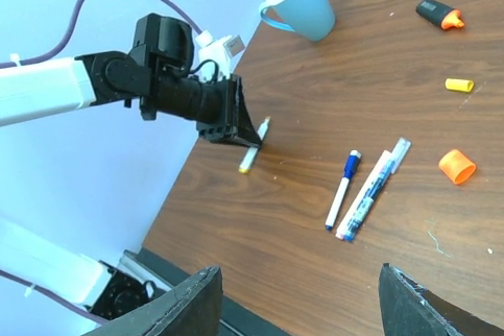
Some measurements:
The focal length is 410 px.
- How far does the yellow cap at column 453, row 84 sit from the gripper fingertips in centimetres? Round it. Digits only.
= 42
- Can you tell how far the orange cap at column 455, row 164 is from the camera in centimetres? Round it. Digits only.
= 43
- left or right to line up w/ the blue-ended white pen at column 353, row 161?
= right
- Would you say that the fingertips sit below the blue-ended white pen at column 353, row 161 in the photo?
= yes
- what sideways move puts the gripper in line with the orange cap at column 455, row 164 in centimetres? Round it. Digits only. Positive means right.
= +16
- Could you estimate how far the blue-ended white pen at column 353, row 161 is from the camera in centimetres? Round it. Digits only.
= 53
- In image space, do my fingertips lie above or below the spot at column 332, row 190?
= below
